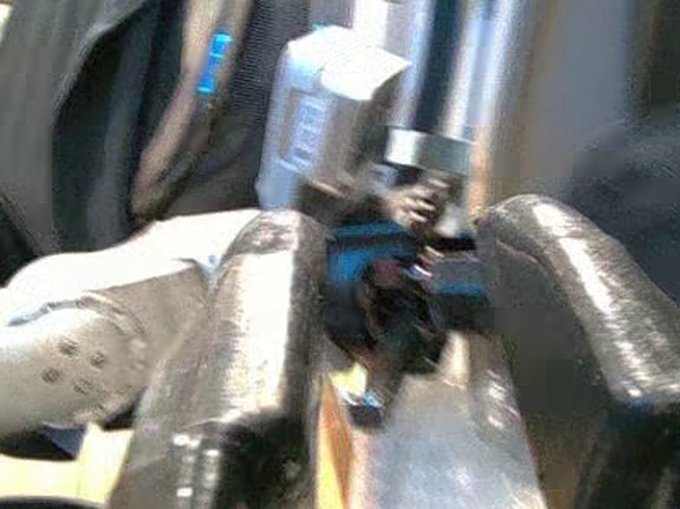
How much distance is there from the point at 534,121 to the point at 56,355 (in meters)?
0.222

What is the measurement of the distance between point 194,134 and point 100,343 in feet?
0.522

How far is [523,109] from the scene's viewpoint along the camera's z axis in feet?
0.980

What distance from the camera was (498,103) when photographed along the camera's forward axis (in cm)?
30.3

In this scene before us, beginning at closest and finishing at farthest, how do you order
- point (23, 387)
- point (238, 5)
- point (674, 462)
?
point (674, 462), point (23, 387), point (238, 5)

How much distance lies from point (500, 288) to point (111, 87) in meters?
0.332

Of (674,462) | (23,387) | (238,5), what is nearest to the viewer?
(674,462)

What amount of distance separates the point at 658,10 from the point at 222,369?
1.013ft

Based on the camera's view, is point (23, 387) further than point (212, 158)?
No

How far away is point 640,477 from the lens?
6.2 cm

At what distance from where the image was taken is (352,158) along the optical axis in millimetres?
185

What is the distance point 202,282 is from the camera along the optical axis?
242 millimetres

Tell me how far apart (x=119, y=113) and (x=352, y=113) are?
23.3 cm

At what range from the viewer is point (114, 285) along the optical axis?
234 mm

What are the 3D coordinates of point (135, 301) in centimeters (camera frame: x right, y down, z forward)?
(-7.2, 1.7, 23.5)

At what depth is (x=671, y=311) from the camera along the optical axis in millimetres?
67

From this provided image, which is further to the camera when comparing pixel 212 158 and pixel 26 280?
pixel 212 158

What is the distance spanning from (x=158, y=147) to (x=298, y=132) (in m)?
0.203

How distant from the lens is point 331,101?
17.9 cm

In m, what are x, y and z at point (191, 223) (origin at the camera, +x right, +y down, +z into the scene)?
(-0.059, -0.012, 0.264)

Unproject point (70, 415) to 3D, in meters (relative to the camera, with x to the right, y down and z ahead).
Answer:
(-0.099, 0.060, 0.246)

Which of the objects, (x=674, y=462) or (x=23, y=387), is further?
(x=23, y=387)

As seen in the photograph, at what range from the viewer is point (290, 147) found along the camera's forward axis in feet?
0.624
